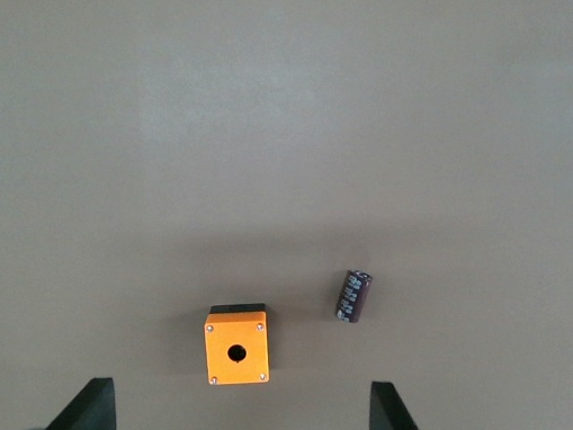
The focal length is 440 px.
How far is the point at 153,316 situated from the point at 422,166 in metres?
0.39

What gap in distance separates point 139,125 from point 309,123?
0.20m

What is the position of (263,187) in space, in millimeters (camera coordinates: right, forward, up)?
(-28, 540, 34)

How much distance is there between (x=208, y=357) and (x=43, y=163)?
30.9 cm

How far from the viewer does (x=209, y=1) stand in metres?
0.51

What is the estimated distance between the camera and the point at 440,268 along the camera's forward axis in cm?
56.5

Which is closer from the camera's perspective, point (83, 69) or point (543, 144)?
point (83, 69)

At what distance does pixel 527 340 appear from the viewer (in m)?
0.58

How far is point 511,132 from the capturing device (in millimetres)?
543

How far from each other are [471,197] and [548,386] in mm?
292

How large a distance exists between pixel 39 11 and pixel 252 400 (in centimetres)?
54.7

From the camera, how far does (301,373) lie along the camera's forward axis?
0.58m

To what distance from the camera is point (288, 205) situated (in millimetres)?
545

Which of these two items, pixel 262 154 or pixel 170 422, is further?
pixel 170 422

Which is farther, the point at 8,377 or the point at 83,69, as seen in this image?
the point at 8,377

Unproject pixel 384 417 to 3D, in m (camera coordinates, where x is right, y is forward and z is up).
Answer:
(0.029, 0.126, -0.059)

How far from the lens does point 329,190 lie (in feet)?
1.79

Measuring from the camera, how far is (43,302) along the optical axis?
548 mm

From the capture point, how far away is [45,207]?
0.53 metres

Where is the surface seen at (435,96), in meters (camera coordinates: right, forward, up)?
(0.179, 0.533, 0.143)

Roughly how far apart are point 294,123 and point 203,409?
39.8 centimetres
